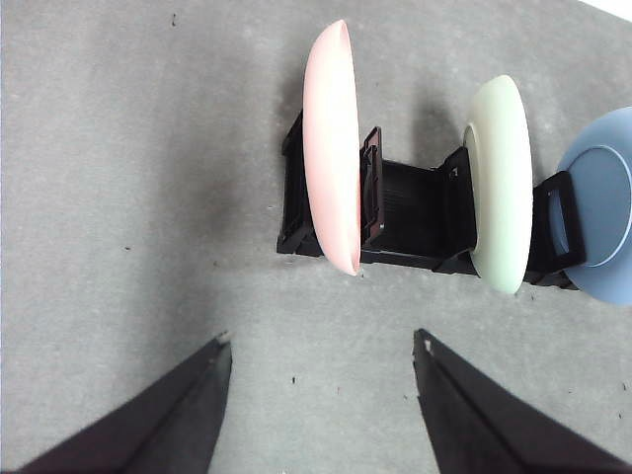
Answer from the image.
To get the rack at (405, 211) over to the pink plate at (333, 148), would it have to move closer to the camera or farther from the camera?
closer
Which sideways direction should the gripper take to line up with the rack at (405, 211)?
right
